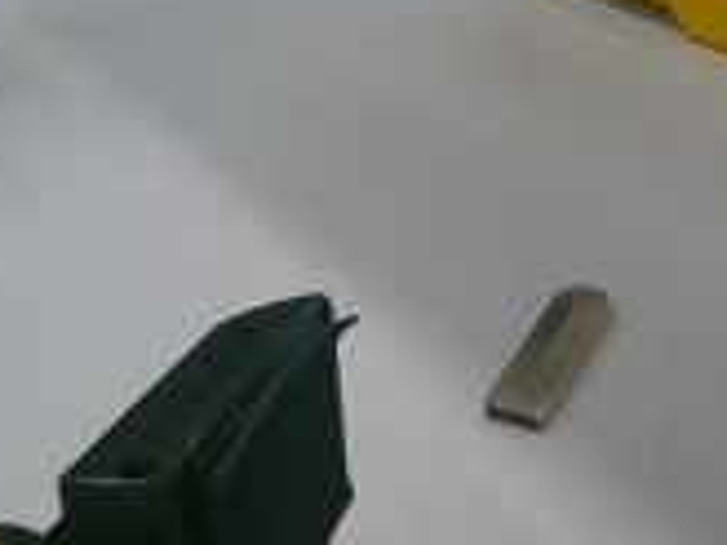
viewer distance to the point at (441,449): 0.18 meters
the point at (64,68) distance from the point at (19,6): 0.07 meters
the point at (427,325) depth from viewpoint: 0.21 meters
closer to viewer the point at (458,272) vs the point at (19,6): the point at (458,272)
